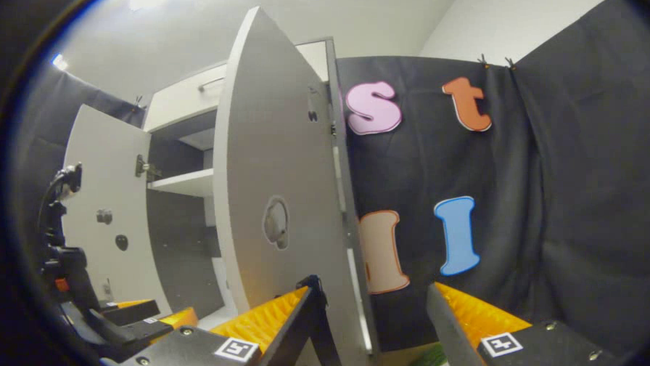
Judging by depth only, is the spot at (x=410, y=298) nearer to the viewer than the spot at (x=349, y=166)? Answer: Nope.
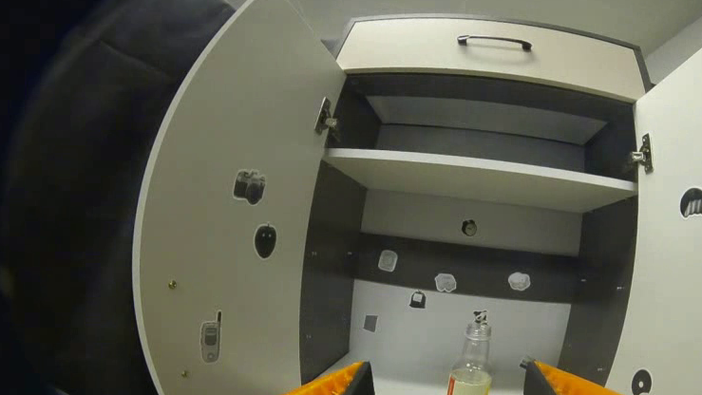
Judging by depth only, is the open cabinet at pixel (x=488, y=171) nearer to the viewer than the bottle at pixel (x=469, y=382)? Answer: Nope.
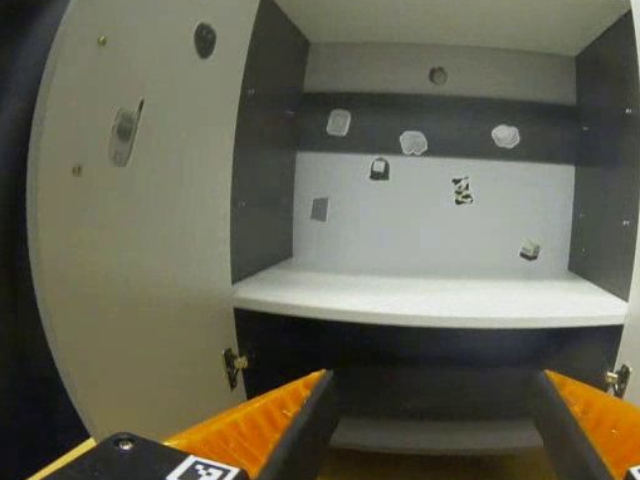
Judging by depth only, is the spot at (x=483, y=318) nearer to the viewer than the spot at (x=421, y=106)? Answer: Yep.
